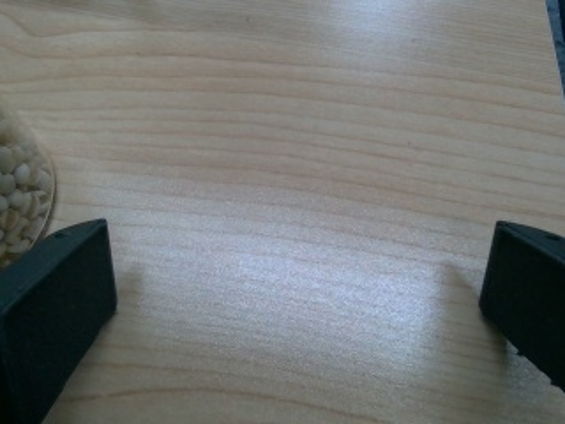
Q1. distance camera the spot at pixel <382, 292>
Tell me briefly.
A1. Somewhere near 0.101 m.

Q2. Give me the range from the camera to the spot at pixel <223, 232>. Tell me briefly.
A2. Approximately 0.106 m.

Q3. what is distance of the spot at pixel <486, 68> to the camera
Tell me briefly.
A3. Its depth is about 0.139 m.

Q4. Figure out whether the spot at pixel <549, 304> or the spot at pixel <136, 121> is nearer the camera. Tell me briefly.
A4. Pretty sure it's the spot at pixel <549, 304>.

